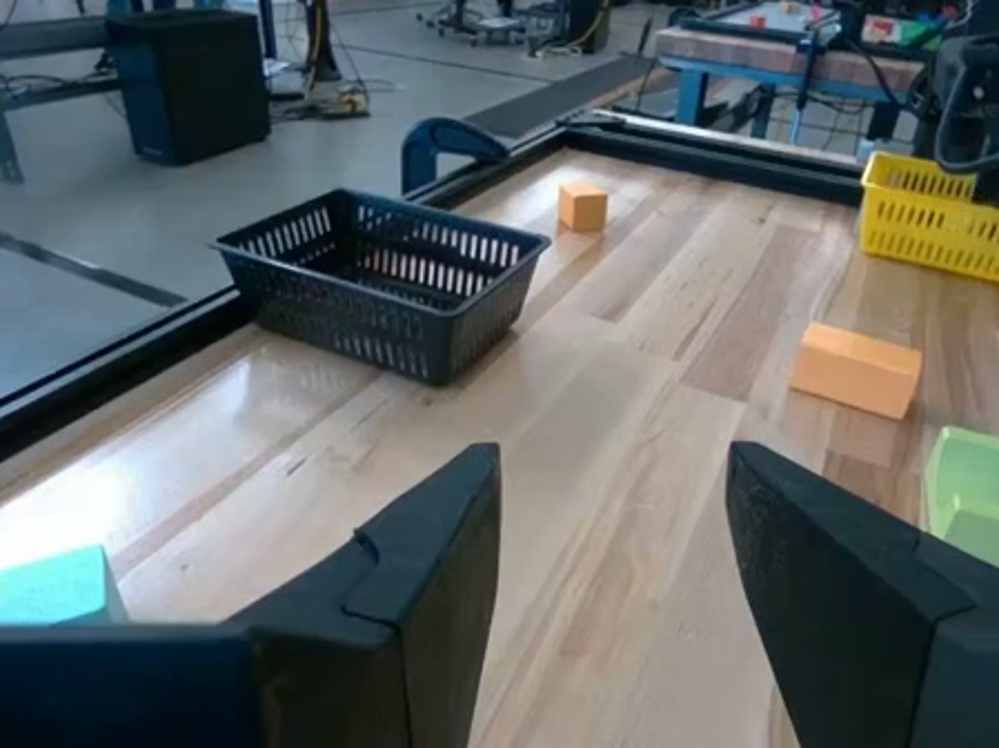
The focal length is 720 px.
**Question:** how far is the teal block seen at (56,591) in front of gripper along the direction its pointing
**Answer:** About 8.2 cm, forward only.

**Question:** how far left or right do the fingers have to go to be in line with the teal block seen at (56,591)
**Answer:** Probably 16.3 cm left.

**Question:** Work out whether, in its camera frame, the gripper shifts up or down to point straight at the small yellow-green cuboid block seen at (977,524).
**Answer:** Down.

**Question:** Need the left-right offset of the orange block seen at (857,370) wrt the fingertips.
**Answer:** 14.6 cm right, roughly.

**Question:** Which way, and how far, should the hand shift sideways to be centered on the small yellow-green cuboid block seen at (977,524)?
**Answer:** Best guess: 15.3 cm right.

**Question:** Where does the teal block seen at (56,591) lie vertically with respect to the gripper's line of approach, according to the wrist camera?
**Answer:** It's 8.6 cm down.

